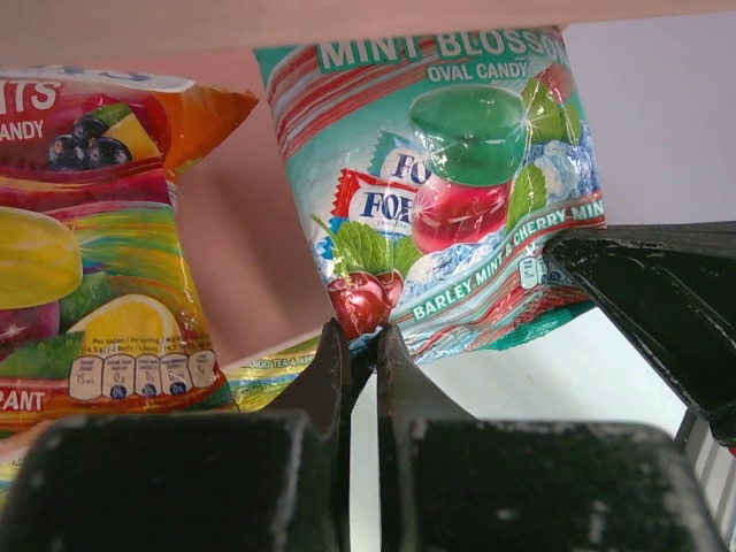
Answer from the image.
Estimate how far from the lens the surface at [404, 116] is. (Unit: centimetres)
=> ~13.0 centimetres
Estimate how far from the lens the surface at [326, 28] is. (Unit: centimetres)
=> ~12.5 centimetres
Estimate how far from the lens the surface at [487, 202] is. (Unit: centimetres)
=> ~15.0 centimetres
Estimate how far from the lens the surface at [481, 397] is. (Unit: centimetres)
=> ~42.1 centimetres
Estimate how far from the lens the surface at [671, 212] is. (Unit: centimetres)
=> ~50.1 centimetres
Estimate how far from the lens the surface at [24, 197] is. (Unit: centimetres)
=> ~12.4 centimetres
